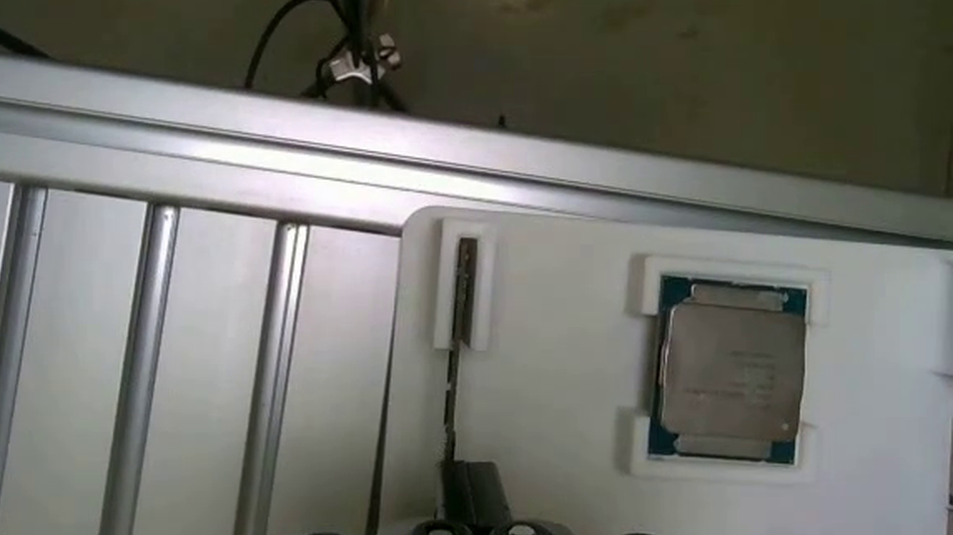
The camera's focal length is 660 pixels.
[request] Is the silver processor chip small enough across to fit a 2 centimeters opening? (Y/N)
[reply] N
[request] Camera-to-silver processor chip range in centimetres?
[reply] Around 19.0 centimeters.
